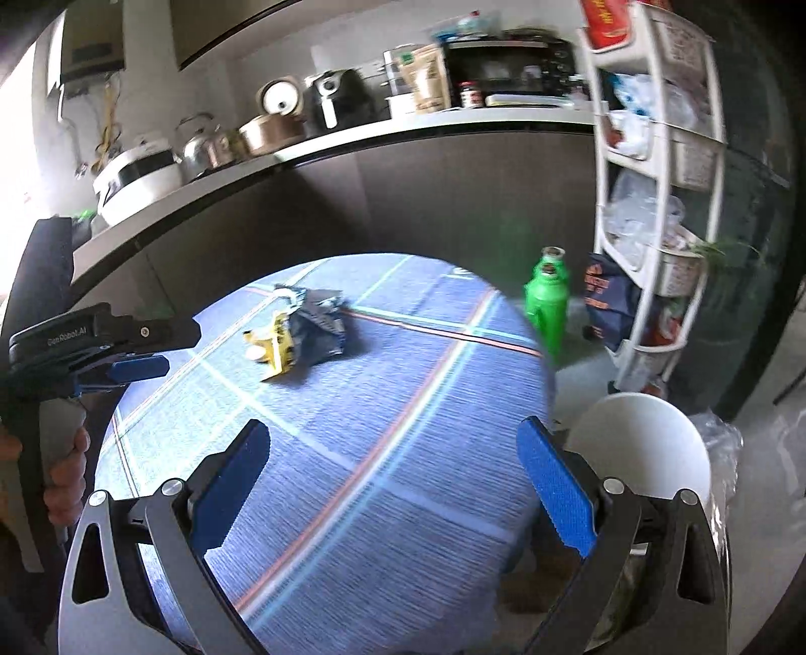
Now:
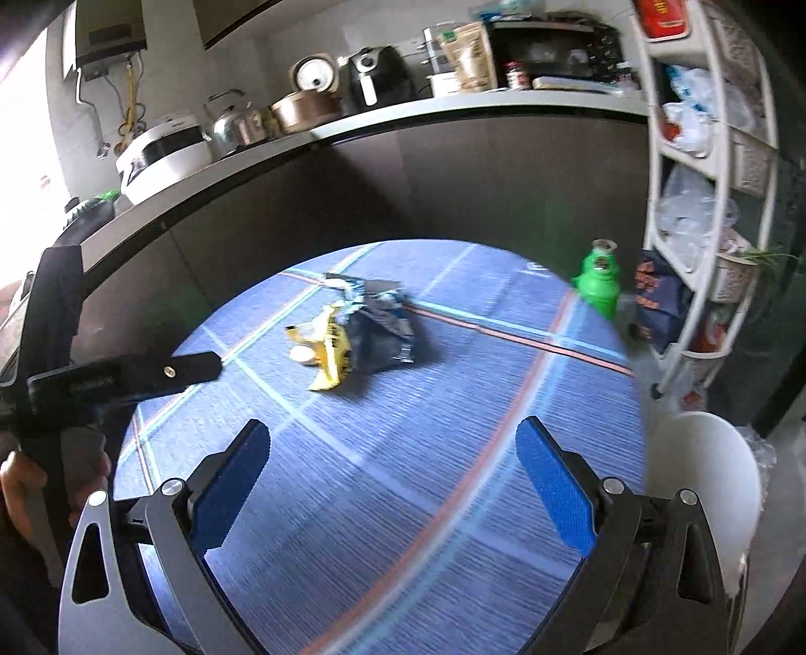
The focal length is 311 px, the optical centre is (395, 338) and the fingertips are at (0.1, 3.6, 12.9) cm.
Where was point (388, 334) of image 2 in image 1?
[325, 333]
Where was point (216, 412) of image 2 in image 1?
[184, 405]
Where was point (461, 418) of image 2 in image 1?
[380, 396]
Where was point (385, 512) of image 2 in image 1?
[314, 471]
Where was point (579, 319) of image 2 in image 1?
[492, 311]
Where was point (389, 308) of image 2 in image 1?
[328, 312]
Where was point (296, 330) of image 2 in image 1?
[251, 334]
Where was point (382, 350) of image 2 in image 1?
[321, 347]
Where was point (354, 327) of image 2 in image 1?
[296, 327]
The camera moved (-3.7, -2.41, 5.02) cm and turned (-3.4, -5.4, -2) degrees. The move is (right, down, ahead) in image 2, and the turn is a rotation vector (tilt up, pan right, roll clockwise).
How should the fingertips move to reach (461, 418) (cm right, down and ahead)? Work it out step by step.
Same point in image 1: (380, 396)
Lens distortion: too large to triangulate
Estimated depth: about 21.2 cm
Right of the camera: about 4.7 cm
Down from the camera: about 5.7 cm
From the fingertips = (right, down, depth) - fingertips = (4.7, 5.7, 21.2) - (0.1, 3.6, 12.9) = (4.6, 2.1, 8.3) cm
Is that point where the fingertips would close? no
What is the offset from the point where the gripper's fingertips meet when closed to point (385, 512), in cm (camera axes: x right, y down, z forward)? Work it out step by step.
Same point in image 1: (314, 471)
Lens distortion: too large to triangulate
Estimated depth: about 17.1 cm
Right of the camera: about -0.6 cm
Down from the camera: about 10.8 cm
From the fingertips = (right, down, depth) - fingertips = (-0.6, 10.8, 17.1) - (0.1, 3.6, 12.9) = (-0.7, 7.2, 4.2) cm
Is that point where the fingertips would close? no
